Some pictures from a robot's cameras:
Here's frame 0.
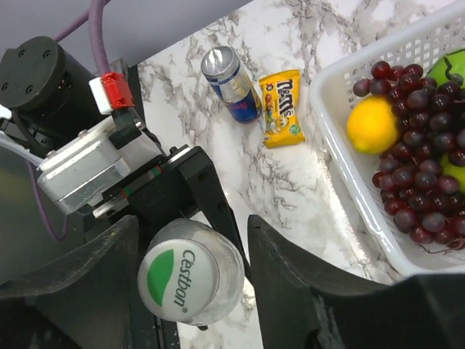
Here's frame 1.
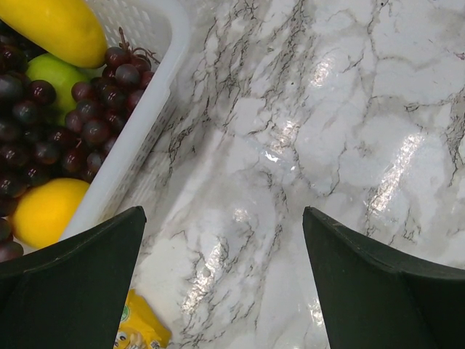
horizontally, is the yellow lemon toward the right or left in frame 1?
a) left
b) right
a)

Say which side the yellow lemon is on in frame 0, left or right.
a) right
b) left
a)

